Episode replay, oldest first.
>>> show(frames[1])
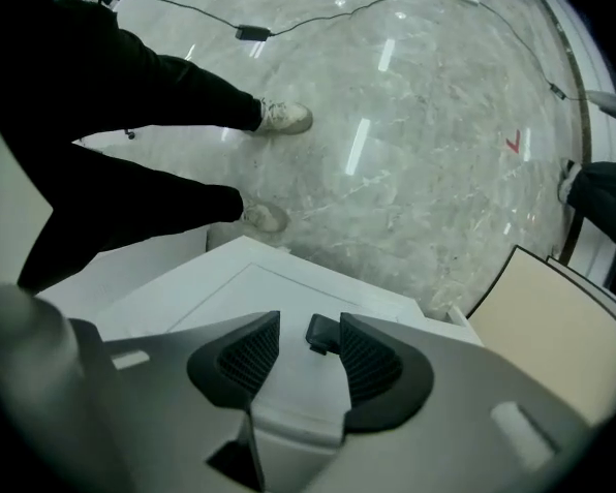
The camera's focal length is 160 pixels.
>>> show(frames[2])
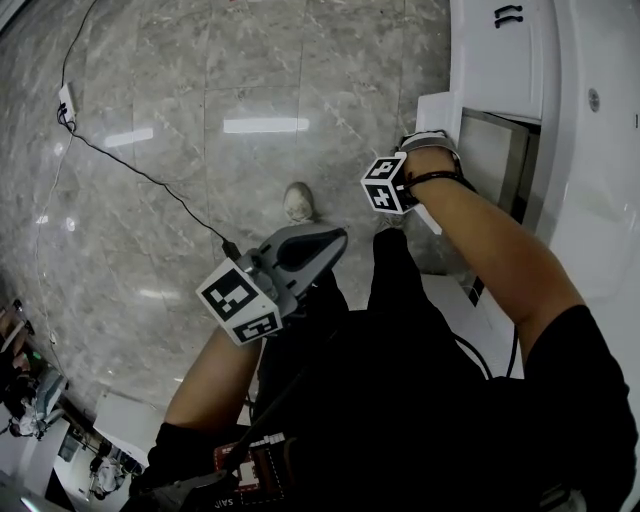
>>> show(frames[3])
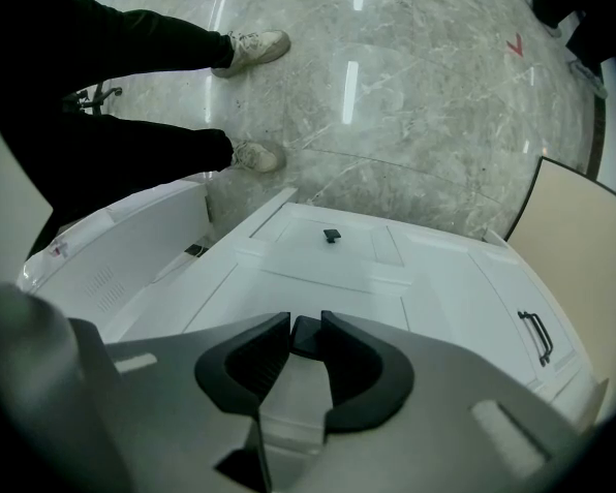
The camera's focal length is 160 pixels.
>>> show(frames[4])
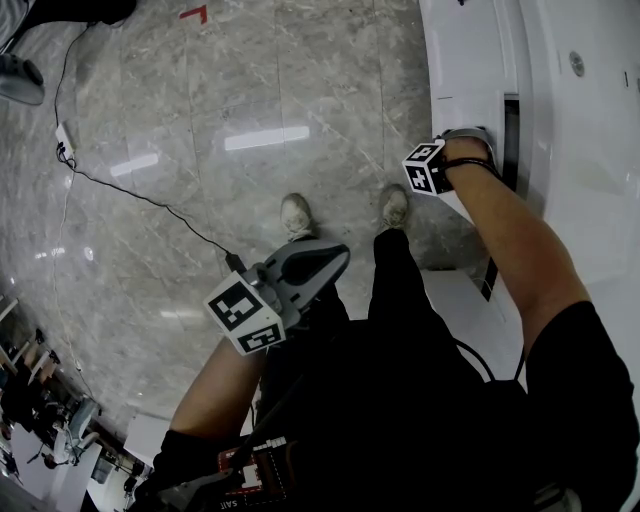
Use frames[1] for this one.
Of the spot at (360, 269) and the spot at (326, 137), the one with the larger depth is the spot at (360, 269).
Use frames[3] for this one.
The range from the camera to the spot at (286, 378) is 0.131 m.
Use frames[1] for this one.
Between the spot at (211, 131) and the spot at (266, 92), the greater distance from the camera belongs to the spot at (211, 131).
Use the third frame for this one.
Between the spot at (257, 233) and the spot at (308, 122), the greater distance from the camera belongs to the spot at (308, 122).
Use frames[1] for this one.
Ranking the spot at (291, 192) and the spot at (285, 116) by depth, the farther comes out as the spot at (291, 192).
